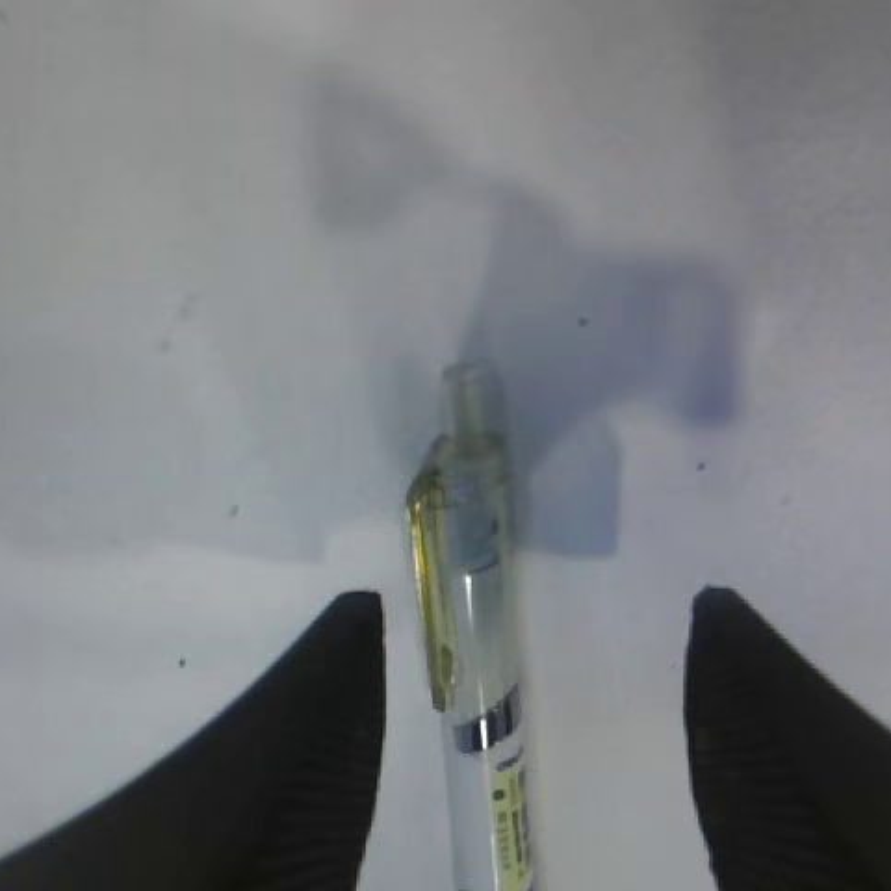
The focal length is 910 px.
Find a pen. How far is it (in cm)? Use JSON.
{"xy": [476, 633], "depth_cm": 13.9}
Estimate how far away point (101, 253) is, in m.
0.129
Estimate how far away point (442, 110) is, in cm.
12.3
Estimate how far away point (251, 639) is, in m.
0.150
